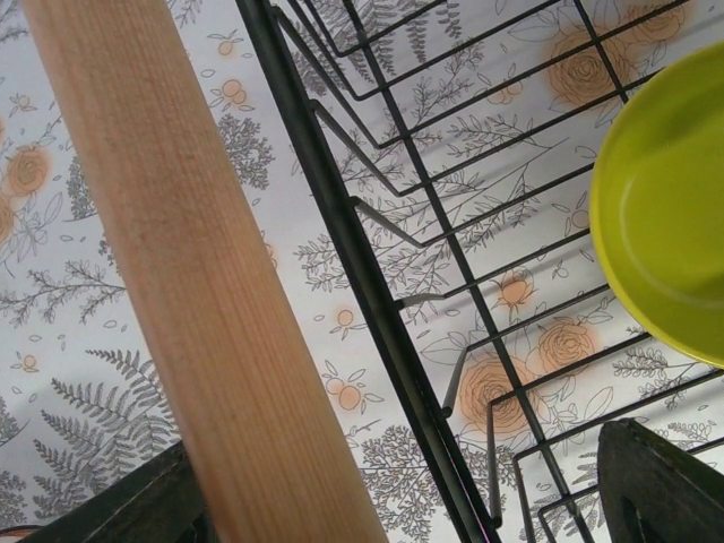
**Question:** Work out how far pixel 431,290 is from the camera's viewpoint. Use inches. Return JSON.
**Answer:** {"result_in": 10.0}

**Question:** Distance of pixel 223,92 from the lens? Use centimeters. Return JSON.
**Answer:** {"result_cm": 28.9}

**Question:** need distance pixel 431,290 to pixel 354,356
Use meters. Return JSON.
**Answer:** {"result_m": 0.054}

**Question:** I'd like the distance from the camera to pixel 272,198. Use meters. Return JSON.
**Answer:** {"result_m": 0.278}

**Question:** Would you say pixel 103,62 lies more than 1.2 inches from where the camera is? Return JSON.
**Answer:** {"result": true}

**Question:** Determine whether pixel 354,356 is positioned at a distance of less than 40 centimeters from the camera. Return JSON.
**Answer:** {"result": true}

